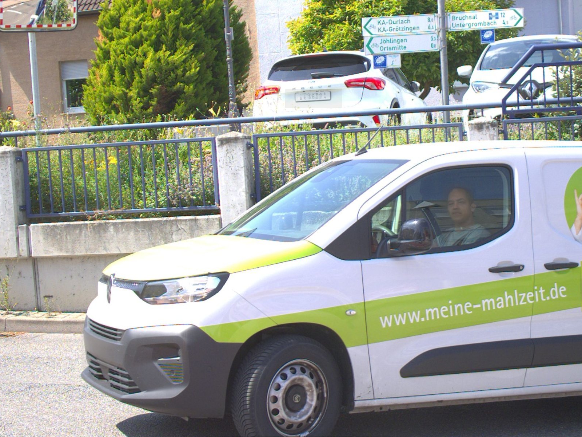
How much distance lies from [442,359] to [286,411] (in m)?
1.02

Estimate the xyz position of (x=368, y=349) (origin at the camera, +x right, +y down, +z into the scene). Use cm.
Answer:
(45, 75, 720)

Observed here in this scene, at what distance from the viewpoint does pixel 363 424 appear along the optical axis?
717cm

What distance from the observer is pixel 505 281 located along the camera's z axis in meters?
7.35

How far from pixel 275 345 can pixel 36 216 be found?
7.13 metres

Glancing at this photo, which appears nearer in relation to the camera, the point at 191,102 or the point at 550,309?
the point at 550,309

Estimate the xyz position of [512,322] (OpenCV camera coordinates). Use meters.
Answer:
(1.31, 0.61, 7.38)

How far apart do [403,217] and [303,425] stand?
4.33ft

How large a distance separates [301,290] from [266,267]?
0.77 feet

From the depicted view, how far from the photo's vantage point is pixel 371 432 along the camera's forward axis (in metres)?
7.27

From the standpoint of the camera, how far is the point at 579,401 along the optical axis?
7622 mm

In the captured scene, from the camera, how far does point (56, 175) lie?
13671 millimetres

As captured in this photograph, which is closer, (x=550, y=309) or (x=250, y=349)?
(x=250, y=349)

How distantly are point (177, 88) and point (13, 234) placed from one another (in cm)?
1560

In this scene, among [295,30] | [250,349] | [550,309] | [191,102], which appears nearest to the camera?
[250,349]

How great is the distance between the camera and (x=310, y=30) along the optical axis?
88.1ft

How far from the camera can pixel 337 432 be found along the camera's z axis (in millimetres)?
7059

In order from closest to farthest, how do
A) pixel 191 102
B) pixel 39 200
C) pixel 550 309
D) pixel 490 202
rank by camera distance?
1. pixel 550 309
2. pixel 490 202
3. pixel 39 200
4. pixel 191 102

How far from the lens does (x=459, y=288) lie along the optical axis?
726 centimetres

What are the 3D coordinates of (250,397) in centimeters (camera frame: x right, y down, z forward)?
(-22, 97, 680)

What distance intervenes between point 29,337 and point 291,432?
6365 mm

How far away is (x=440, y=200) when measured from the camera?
7.32 meters

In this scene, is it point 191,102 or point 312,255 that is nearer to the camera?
point 312,255
